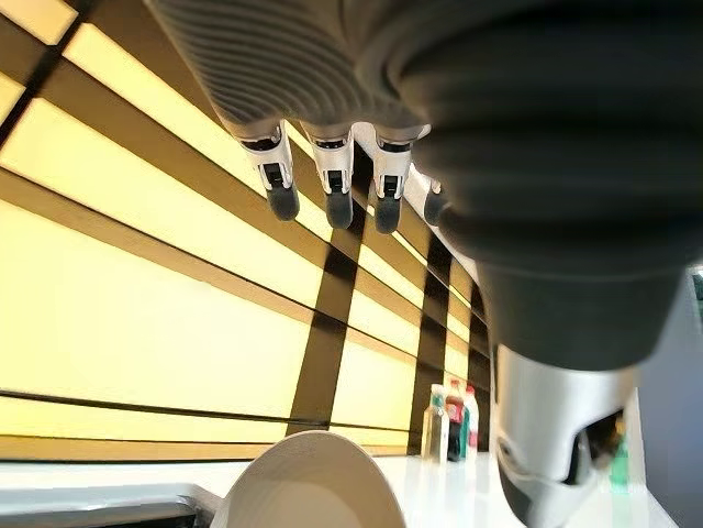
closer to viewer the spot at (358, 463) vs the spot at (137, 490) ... spot at (358, 463)
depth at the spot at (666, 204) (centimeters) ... 4.6
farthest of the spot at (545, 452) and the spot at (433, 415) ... spot at (433, 415)
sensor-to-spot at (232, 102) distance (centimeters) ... 8.5
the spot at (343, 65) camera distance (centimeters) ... 6.6
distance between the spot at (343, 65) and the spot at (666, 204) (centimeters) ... 5.7
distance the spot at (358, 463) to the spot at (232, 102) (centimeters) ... 27.4
